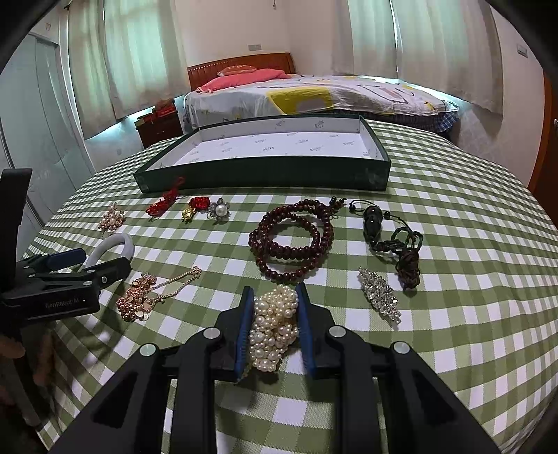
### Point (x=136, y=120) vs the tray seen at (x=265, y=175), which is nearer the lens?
the tray seen at (x=265, y=175)

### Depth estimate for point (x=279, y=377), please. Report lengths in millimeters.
96 mm

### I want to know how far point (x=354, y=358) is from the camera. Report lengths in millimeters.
62 mm

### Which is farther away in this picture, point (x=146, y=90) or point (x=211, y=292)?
point (x=146, y=90)

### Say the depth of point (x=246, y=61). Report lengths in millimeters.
1958 mm

